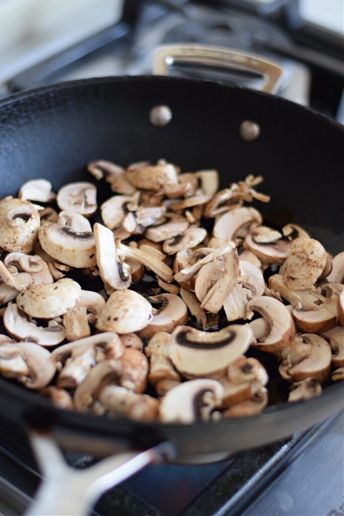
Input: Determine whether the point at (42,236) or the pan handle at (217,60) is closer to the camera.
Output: The point at (42,236).
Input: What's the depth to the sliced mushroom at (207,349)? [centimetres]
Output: Approximately 38.6 centimetres.
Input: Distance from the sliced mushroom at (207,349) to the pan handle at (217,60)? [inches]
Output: Approximately 10.3 inches.
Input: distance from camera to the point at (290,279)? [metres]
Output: Approximately 0.440 metres.
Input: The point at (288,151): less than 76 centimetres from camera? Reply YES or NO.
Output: YES.
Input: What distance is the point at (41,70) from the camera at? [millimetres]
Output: Approximately 585 millimetres.
